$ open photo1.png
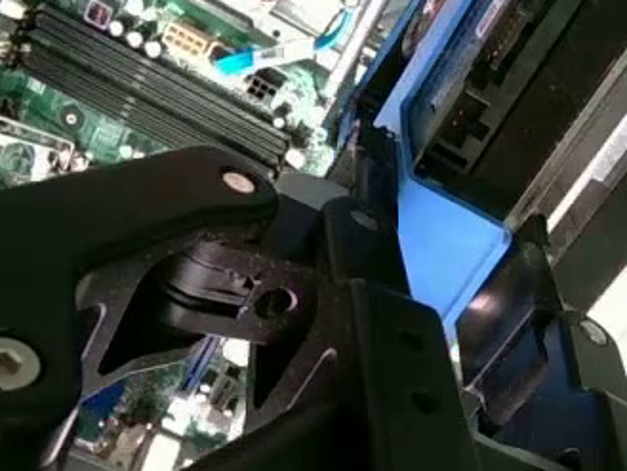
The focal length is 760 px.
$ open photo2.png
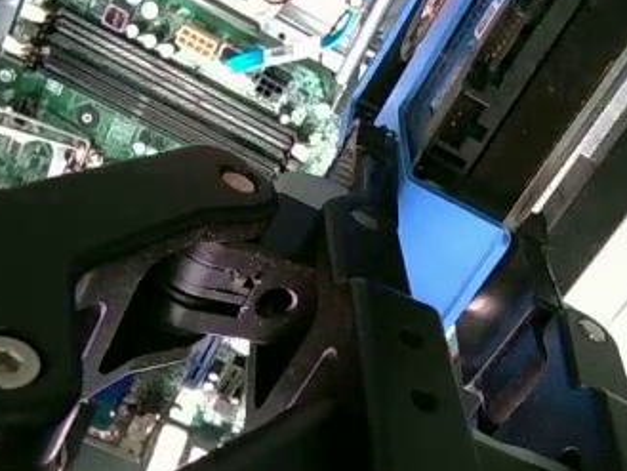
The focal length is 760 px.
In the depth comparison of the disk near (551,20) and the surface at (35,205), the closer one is the surface at (35,205).
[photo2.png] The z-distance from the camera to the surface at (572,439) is 3.8 in.
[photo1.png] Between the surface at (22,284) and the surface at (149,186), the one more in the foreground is the surface at (22,284).
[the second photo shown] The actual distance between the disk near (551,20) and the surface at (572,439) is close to 3.0 in.
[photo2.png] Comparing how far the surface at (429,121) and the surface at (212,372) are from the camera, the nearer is the surface at (429,121).
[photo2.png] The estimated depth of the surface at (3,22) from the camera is 15.7 in.
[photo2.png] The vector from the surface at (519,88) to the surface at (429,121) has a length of 0.7 in.
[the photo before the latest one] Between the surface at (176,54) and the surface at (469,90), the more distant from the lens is the surface at (176,54).
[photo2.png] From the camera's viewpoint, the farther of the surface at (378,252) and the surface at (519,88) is the surface at (519,88).
